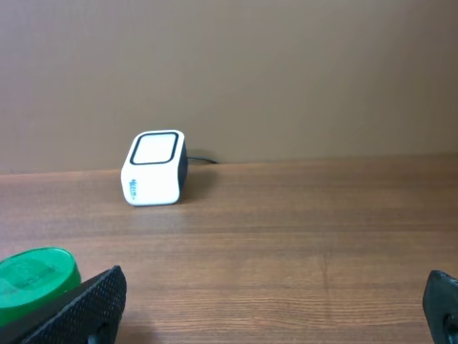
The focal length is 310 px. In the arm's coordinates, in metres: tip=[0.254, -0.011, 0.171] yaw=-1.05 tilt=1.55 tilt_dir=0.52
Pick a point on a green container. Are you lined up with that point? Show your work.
Green container: pixel (34, 275)
Going straight down, the gripper lands: below the image
Error right in the image ≈ -0.200 m
Error up in the image ≈ 0.116 m
Image right, in the arm's axes = (cos(yaw), sin(yaw)) = (cos(-1.05), sin(-1.05)) = (0.498, -0.867)
Image up, in the arm's axes = (-sin(yaw), cos(yaw)) = (0.867, 0.498)
Move = error right × image right + error up × image up = -0.200 × (0.498, -0.867) + 0.116 × (0.867, 0.498) = (0.001, 0.231) m
New position = tip + move = (0.254, -0.011) + (0.001, 0.231) = (0.255, 0.220) m
Length of the move = √(0.001² + 0.231²) = 0.231 m
Lined up (within 0.02 m)? 0.231 ≥ 0.02, so no
